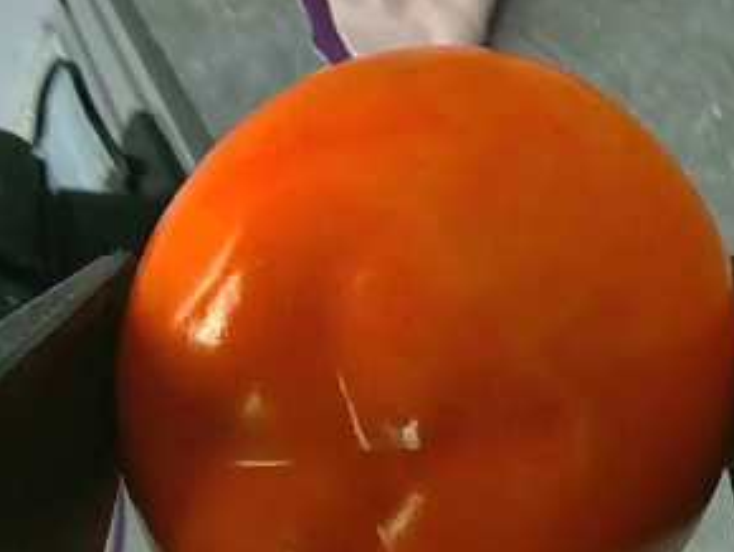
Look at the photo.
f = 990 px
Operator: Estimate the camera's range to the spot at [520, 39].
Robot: 0.338 m
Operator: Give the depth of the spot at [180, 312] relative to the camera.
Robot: 0.110 m
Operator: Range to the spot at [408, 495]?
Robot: 0.104 m
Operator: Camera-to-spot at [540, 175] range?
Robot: 0.107 m
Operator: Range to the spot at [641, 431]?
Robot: 0.106 m
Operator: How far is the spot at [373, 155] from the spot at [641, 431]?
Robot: 0.041 m
